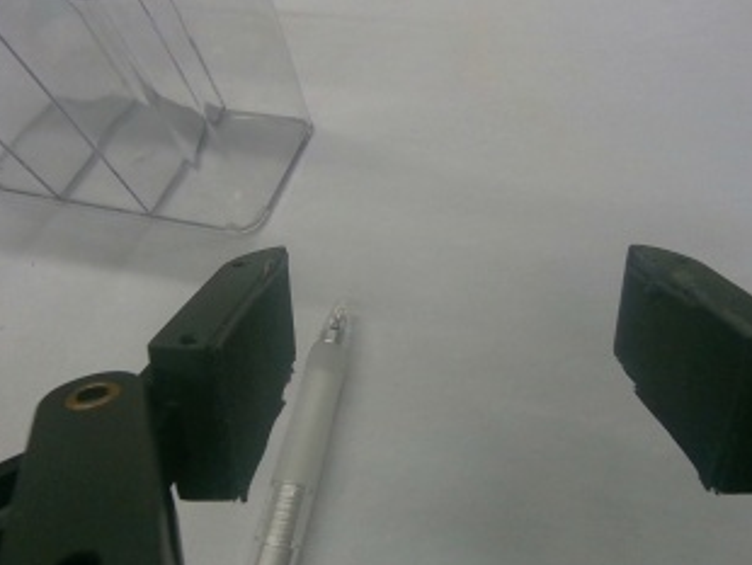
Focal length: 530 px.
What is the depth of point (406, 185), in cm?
19.1
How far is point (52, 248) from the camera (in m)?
0.190
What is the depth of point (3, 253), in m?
0.191
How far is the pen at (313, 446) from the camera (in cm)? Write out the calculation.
Physical size ≈ 1.0 cm
Opposite edges: (290, 440), (327, 450)
Apparent size = √((327 - 290)² + (450 - 440)²) = 38 px
Depth = focal length × physical size / apparent size = 530 × 1.0 / 38 = 13.9 cm
